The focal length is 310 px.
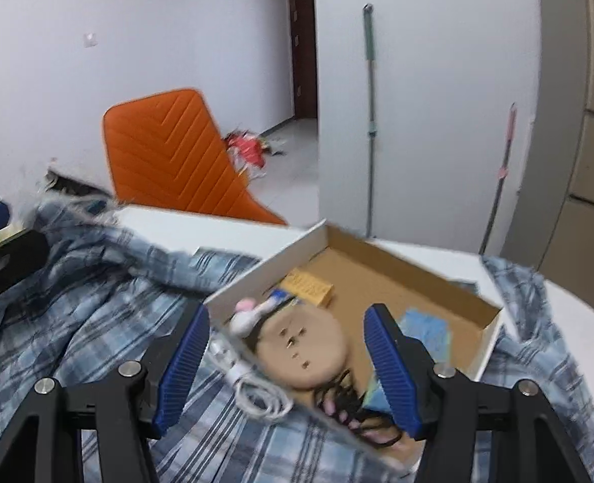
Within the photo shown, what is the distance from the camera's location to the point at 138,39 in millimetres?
1544

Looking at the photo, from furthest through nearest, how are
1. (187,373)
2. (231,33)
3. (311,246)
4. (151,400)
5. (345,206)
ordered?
(231,33) > (345,206) > (311,246) > (187,373) > (151,400)

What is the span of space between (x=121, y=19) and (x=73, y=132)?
811 mm

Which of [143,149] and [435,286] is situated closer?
[435,286]

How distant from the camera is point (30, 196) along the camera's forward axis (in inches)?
10.53

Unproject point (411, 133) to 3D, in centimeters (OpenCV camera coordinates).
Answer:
(48.7, -45.0, 119.4)

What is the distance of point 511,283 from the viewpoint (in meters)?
0.343

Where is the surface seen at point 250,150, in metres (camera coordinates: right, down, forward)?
(-0.377, -0.739, 2.441)

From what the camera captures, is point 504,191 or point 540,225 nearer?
point 540,225

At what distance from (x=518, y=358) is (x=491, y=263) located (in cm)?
18.8

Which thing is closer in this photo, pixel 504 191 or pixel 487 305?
pixel 487 305

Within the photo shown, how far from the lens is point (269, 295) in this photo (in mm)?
323

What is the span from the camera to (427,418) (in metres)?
0.063

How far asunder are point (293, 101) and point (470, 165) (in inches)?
131.45

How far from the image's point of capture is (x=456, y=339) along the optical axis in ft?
0.897

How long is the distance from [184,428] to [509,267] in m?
0.443

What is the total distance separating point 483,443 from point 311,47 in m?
4.196

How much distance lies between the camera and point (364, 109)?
121.9 centimetres

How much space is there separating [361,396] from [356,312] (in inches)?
3.92

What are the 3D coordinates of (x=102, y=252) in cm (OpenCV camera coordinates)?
(-23.8, 1.6, 32.8)

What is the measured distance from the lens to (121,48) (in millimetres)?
1456

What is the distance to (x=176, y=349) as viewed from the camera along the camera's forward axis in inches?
3.35

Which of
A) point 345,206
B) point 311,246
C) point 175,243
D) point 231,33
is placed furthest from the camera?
point 231,33
